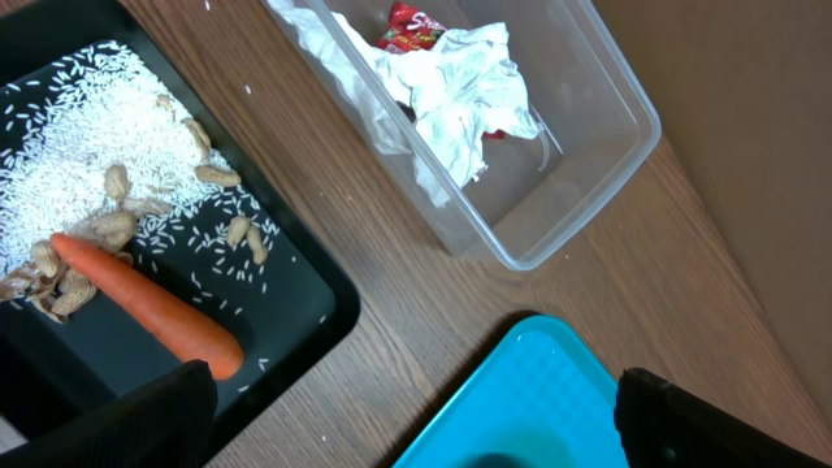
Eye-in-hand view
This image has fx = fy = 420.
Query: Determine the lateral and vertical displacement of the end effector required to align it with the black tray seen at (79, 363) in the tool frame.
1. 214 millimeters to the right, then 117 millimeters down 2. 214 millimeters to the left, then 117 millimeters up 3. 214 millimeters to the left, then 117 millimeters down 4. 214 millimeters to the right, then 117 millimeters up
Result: 3.
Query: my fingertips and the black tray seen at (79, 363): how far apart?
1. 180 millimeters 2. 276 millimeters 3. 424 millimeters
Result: 2.
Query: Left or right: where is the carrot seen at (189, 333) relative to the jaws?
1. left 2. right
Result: 1.
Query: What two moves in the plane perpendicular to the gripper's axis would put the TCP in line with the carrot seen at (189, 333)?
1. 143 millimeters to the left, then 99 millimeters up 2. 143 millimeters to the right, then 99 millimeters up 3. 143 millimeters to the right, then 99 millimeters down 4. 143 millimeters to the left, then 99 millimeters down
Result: 4.
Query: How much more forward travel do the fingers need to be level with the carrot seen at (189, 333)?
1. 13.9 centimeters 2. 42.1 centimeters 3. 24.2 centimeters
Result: 1.
